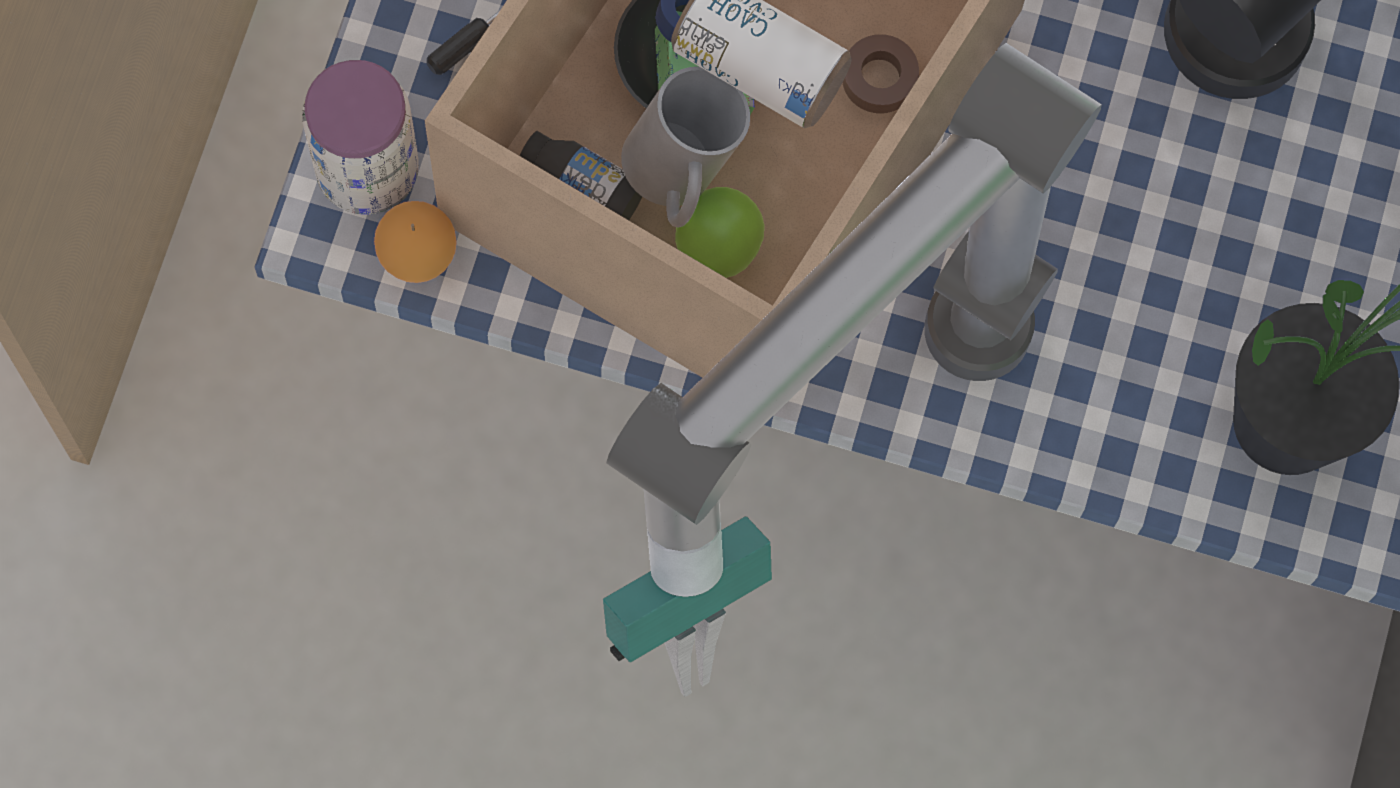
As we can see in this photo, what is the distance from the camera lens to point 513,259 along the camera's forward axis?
8.471 ft

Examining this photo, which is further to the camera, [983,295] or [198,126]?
[198,126]

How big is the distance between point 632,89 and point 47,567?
42.68 inches

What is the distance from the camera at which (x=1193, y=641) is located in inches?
133.94

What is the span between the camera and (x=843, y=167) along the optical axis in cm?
262.3

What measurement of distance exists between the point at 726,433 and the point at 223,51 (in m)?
1.55

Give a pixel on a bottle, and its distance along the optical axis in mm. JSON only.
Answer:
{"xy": [583, 172], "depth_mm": 2568}

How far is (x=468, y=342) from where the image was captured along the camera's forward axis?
347.2 cm

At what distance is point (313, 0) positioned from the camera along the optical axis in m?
3.58

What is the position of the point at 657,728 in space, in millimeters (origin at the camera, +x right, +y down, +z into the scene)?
(-43, 340, 3362)

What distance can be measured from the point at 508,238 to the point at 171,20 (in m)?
0.82

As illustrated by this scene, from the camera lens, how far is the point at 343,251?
8.515 feet

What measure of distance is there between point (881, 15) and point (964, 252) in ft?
0.99

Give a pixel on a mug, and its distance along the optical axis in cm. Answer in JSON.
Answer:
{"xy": [684, 140], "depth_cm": 256.1}

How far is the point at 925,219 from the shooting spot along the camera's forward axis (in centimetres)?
201.0

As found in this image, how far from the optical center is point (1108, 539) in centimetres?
343.0

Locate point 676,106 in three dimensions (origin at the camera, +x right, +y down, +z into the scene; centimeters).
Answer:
(-1.8, -22.1, 253.6)

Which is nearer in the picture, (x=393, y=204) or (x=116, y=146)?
(x=393, y=204)

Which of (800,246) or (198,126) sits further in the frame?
(198,126)
